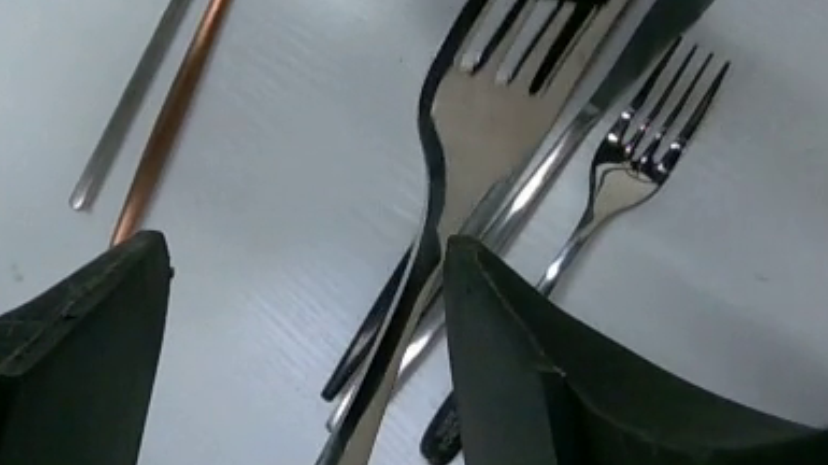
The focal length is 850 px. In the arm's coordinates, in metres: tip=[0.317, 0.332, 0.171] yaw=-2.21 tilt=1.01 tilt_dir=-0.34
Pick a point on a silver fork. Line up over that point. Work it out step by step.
Silver fork: pixel (639, 153)
Going straight down, the gripper lands at: (508, 228)
Error right in the picture ≈ 0.042 m
Error up in the picture ≈ 0.024 m
Picture right, in the arm's axes = (cos(yaw), sin(yaw)) = (cos(-2.21), sin(-2.21)) = (-0.597, -0.803)
Picture up, in the arm's axes = (-sin(yaw), cos(yaw)) = (0.803, -0.597)
Move = error right × picture right + error up × picture up = 0.042 × (-0.597, -0.803) + 0.024 × (0.803, -0.597) = (-0.006, -0.048) m
Goal = tip + move = (0.317, 0.332) + (-0.006, -0.048) = (0.311, 0.284) m
Length of the move = √((-0.006)² + (-0.048)²) = 0.048 m
Lined up before the move (within 0.02 m)? 0.048 ≥ 0.02, so no
